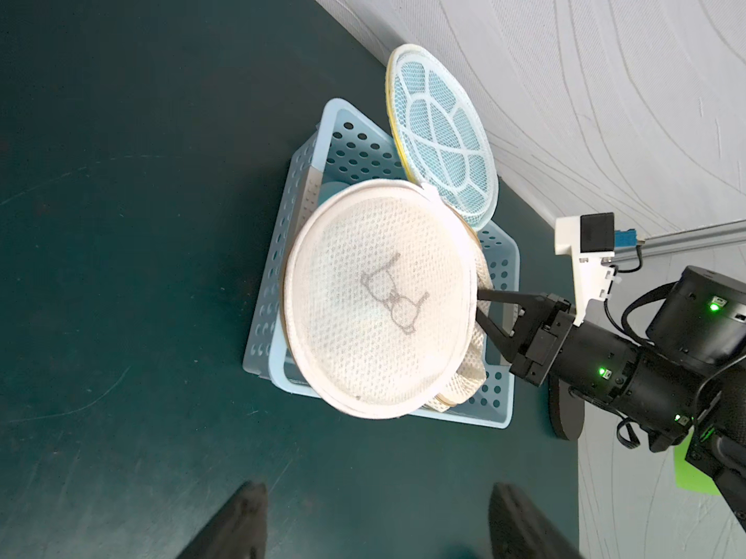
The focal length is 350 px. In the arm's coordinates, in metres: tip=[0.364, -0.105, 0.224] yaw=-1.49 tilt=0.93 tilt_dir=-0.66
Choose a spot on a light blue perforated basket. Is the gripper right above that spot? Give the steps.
Light blue perforated basket: at (348, 153)
Where the gripper would land: (178, 418)
Error right in the image ≈ 0.109 m
Error up in the image ≈ 0.211 m
Image right, in the arm's axes = (cos(yaw), sin(yaw)) = (cos(-1.49), sin(-1.49)) = (0.081, -0.997)
Image up, in the arm's axes = (-sin(yaw), cos(yaw)) = (0.997, 0.081)
Move = error right · image right + error up · image up = 0.109 · (0.081, -0.997) + 0.211 · (0.997, 0.081) = (0.219, -0.092) m
Goal = tip + move = (0.364, -0.105) + (0.219, -0.092) = (0.583, -0.197) m
Length of the move = √(0.219² + (-0.092)²) = 0.238 m
Lined up (within 0.02 m)? 0.238 ≥ 0.02, so no
